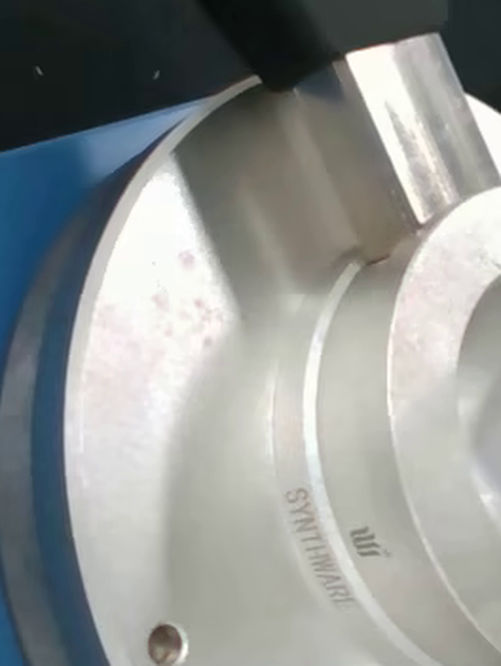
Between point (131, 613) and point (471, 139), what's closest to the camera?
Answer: Going with point (131, 613).
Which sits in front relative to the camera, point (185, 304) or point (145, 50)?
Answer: The nearer one is point (185, 304).
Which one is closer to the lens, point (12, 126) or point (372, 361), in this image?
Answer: Point (372, 361), I think.
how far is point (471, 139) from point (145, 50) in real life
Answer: I get 13.2 centimetres.
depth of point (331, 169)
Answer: Its depth is about 18.0 centimetres.
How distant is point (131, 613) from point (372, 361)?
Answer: Best guess: 4.7 centimetres.
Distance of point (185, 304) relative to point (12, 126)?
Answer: approx 11.2 centimetres
